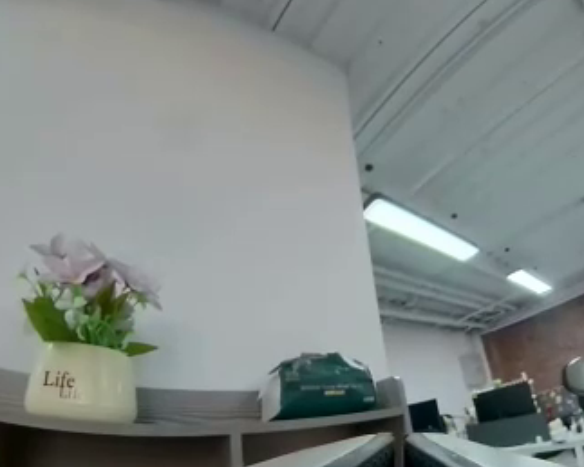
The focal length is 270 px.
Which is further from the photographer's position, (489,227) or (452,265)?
(452,265)

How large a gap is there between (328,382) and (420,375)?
3920mm

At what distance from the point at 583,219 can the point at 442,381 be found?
3103 millimetres

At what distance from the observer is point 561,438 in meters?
0.959

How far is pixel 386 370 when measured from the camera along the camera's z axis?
1.681 ft

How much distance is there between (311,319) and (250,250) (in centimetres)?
18.3

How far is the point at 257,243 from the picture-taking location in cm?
58.6

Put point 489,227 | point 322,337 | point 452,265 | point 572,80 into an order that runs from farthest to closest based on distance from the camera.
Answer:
point 452,265, point 489,227, point 572,80, point 322,337

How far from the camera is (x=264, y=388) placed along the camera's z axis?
1.295 ft

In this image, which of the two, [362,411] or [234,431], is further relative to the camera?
[362,411]

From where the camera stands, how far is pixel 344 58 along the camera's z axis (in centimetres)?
142.3

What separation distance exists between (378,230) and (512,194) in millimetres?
1231

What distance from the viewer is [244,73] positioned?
0.980 m

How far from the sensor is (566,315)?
8.654ft

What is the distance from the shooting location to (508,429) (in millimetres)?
1378

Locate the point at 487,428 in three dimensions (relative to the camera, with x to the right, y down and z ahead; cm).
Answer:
(161.6, 169.8, 155.5)

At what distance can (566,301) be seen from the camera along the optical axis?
2734mm

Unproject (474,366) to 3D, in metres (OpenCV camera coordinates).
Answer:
(2.936, 2.171, 3.431)

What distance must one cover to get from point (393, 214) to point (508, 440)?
216.0cm

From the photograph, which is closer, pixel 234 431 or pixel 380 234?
pixel 234 431

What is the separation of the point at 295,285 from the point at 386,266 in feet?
7.955

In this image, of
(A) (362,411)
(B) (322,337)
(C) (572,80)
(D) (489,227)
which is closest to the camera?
(A) (362,411)

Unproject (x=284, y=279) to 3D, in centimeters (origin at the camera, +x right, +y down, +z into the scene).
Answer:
(-1.6, 9.1, 56.1)
